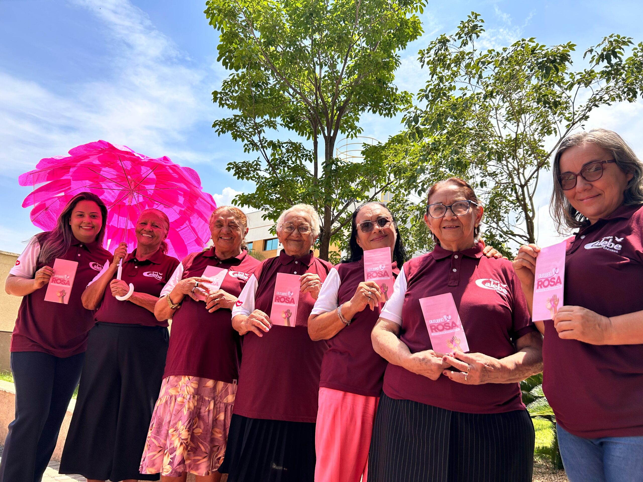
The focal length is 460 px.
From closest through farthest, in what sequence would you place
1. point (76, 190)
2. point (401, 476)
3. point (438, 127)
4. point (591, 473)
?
point (591, 473)
point (401, 476)
point (76, 190)
point (438, 127)

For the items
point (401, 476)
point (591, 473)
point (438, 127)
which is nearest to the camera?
point (591, 473)

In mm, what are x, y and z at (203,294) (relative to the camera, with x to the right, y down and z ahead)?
(-880, 403, 3422)

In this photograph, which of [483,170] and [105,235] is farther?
[483,170]

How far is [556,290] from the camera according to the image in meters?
1.96

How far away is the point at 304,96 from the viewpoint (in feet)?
30.0

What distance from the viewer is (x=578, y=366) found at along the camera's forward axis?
1909mm

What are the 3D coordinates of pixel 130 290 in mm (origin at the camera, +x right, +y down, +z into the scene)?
(-1580, 406, 3783)

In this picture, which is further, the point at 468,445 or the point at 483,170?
the point at 483,170

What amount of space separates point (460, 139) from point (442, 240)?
16.6ft

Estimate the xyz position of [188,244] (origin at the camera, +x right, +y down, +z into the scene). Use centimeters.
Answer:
(-134, 4, 461)

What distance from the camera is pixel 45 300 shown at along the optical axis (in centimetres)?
386

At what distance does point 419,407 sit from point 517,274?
83 centimetres

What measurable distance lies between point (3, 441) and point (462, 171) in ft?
25.1

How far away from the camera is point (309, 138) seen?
32.1 ft

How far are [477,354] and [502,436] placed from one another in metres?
0.43

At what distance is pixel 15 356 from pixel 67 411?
178 cm

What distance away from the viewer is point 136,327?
12.5 feet

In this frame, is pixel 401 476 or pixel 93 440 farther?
pixel 93 440

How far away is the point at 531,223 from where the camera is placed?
7.52 metres

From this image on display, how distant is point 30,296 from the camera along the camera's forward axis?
4008 mm

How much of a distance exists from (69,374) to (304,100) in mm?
6913

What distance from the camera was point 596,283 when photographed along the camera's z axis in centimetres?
193
